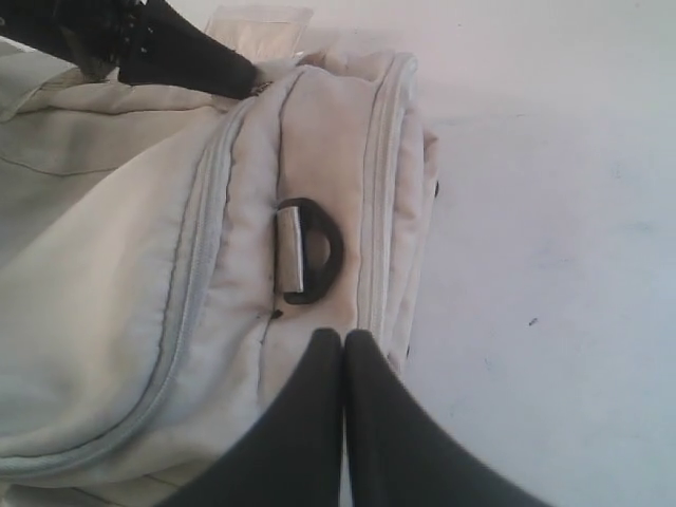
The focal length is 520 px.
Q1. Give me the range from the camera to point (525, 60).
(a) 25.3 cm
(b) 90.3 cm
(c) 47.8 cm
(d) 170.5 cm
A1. (c)

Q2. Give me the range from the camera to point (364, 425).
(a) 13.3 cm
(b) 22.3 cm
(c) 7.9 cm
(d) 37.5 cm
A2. (c)

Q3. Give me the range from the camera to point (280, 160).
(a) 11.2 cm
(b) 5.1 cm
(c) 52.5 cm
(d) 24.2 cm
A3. (d)

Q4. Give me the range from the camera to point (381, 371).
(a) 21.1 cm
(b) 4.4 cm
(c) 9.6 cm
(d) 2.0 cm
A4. (c)

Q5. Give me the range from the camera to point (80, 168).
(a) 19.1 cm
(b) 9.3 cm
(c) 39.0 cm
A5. (c)

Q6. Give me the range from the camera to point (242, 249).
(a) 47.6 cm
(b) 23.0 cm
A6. (b)

